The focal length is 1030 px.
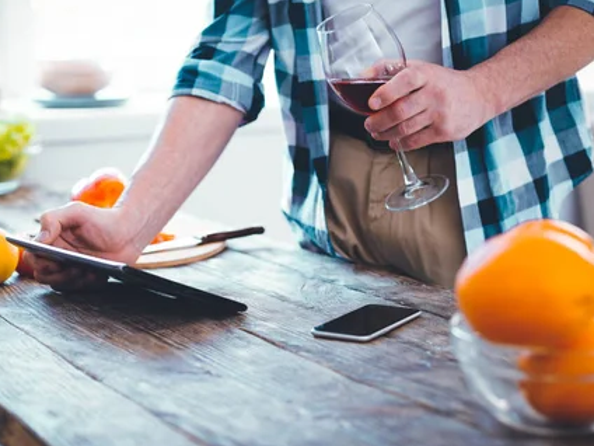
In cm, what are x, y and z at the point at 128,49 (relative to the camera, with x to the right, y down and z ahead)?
(-48, -49, 293)

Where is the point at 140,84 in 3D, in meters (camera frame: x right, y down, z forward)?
(-0.45, -0.40, 2.97)

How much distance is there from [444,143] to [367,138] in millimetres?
120

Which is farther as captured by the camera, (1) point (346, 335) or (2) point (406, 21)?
(2) point (406, 21)

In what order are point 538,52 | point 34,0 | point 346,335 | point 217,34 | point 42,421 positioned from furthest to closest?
1. point 34,0
2. point 217,34
3. point 538,52
4. point 346,335
5. point 42,421

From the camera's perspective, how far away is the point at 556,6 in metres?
1.37

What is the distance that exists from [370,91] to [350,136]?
15.1 inches

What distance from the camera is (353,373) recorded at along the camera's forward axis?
3.11ft

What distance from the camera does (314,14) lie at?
152 centimetres

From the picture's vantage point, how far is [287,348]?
103 centimetres

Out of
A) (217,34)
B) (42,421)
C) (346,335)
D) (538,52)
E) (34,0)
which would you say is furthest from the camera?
(34,0)

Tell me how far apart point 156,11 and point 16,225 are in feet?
4.07

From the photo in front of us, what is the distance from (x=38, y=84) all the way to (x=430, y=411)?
204cm

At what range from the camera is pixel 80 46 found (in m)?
2.86

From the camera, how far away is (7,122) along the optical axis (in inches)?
86.1

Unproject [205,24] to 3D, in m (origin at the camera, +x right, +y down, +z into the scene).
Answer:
(-0.14, -0.31, 1.62)

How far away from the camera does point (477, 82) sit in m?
1.25

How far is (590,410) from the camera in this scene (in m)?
0.75

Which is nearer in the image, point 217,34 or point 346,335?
point 346,335

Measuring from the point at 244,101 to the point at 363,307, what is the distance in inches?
19.3

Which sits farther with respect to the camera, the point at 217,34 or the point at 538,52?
the point at 217,34

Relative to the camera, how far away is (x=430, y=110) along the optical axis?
1186 millimetres

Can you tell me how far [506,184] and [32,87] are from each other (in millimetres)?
1731
